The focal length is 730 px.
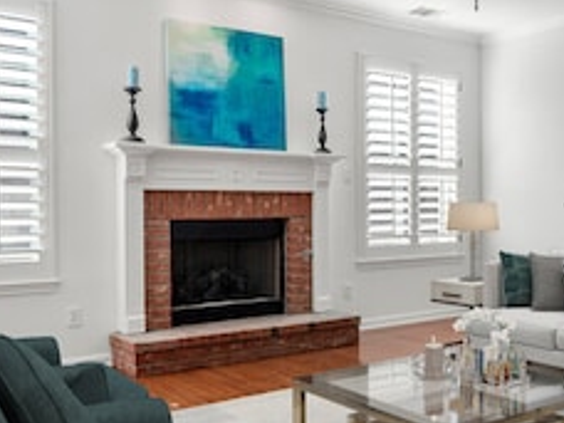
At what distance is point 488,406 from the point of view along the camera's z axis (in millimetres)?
2958

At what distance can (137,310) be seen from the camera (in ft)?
18.9

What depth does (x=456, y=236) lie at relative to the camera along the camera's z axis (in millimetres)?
7572

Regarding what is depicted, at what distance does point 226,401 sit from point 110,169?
214 cm

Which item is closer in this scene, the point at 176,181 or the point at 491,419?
the point at 491,419

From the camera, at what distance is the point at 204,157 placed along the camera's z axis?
6048 millimetres

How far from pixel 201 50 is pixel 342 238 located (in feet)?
6.74

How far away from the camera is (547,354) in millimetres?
4406

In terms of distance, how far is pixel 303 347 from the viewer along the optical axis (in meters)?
6.03

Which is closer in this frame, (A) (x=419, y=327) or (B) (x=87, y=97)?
(B) (x=87, y=97)

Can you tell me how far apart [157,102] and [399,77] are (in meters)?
2.42

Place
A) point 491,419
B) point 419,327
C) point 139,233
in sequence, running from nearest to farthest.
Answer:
point 491,419 < point 139,233 < point 419,327

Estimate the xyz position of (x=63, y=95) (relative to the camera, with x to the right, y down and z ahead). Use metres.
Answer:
(-1.48, -0.82, 5.72)

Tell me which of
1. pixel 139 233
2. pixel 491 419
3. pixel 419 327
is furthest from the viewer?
pixel 419 327

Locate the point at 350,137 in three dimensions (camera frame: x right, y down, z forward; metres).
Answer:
(0.67, -0.69, 6.89)

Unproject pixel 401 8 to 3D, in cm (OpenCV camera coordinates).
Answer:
(114, -187, 674)

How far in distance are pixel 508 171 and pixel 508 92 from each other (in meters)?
0.84

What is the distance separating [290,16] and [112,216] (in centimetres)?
231

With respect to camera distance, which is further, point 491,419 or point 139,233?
point 139,233

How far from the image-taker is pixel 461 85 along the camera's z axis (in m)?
7.59

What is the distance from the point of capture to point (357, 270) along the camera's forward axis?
22.8 feet

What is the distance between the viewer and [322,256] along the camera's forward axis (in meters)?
6.59

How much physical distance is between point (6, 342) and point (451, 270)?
6.12 metres
